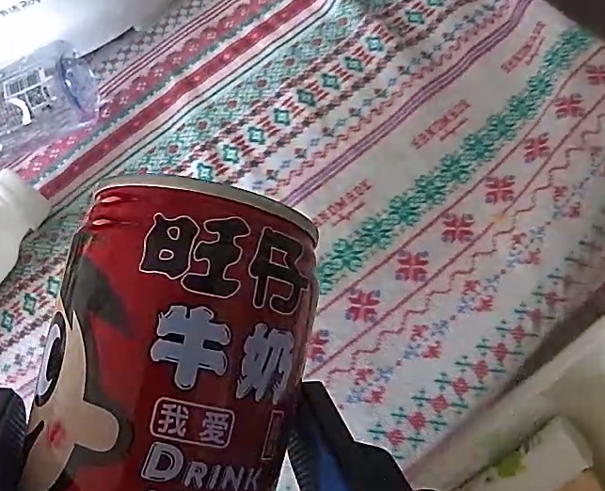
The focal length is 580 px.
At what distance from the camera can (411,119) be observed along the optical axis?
0.29 meters

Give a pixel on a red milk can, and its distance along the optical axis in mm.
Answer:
[169,426], 86 mm

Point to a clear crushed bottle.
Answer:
[14, 102]

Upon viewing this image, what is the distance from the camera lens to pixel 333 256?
0.27m

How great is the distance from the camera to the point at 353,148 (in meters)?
0.30

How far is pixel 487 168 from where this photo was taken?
271 mm

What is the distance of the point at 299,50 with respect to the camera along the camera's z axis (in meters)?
0.34

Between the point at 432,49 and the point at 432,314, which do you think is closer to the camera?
the point at 432,314

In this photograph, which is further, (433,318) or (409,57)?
(409,57)

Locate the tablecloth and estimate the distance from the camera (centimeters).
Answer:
[437,153], 28.2 centimeters

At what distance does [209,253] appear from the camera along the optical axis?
0.307ft

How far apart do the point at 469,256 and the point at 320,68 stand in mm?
144

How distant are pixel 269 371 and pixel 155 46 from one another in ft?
1.10

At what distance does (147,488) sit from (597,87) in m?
0.27

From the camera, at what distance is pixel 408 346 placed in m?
0.24

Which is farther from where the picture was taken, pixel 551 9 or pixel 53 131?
pixel 53 131

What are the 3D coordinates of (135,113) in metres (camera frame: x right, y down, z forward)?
(-0.103, -0.085, 0.350)

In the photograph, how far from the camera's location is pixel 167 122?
339 millimetres

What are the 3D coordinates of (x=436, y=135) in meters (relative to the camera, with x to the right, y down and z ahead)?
(0.069, -0.054, 0.286)

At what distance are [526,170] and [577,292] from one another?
0.198ft
